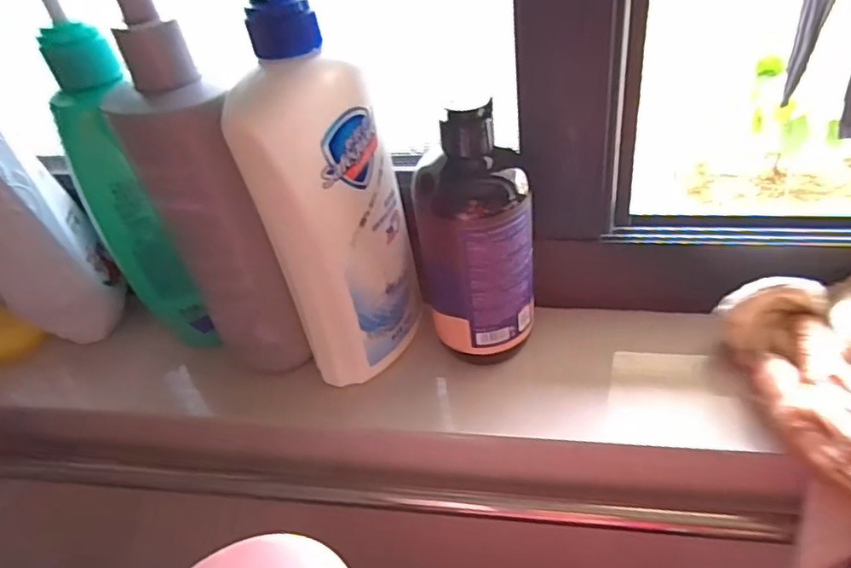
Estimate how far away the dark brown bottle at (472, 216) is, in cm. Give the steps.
Endpoints: (463, 108), (490, 362)
Actual span ≈ 15.9 cm
Apparent span = √((490 − 463)² + (362 − 108)²) = 255 px
Focal length ≈ 580 px
Distance from the camera = focal length × actual span / apparent span = 580 × 15.9 / 255 = 36.2 cm
